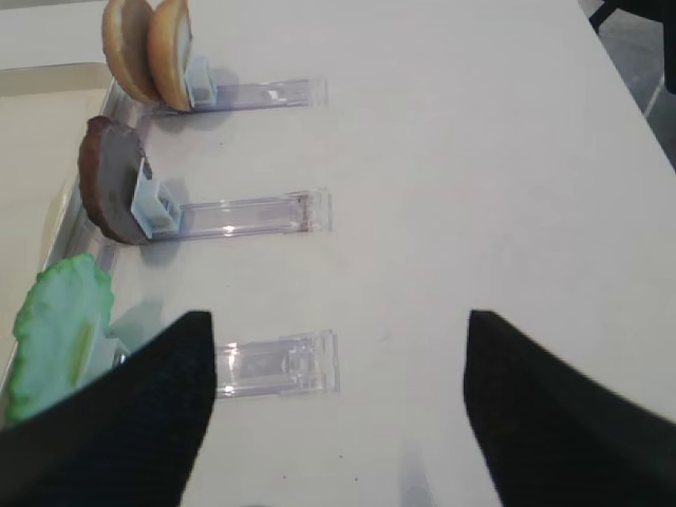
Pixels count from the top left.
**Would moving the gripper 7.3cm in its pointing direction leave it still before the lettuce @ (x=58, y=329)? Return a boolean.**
true

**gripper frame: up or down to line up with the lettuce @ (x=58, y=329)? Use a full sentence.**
To aim directly at the lettuce @ (x=58, y=329), the end effector must shift, in its own frame, down.

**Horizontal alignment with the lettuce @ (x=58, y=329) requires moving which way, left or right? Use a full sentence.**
The lettuce @ (x=58, y=329) is positioned to the gripper's left.

